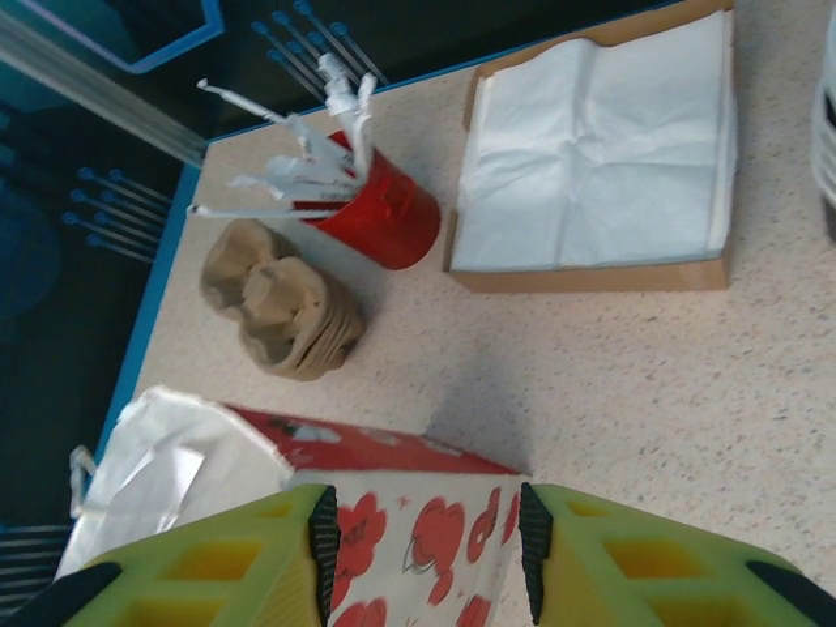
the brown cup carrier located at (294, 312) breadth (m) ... 0.10
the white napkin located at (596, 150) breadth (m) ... 0.21
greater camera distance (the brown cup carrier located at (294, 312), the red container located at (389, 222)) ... brown cup carrier
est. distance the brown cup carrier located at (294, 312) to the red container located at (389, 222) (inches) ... 6
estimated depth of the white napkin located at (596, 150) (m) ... 0.40
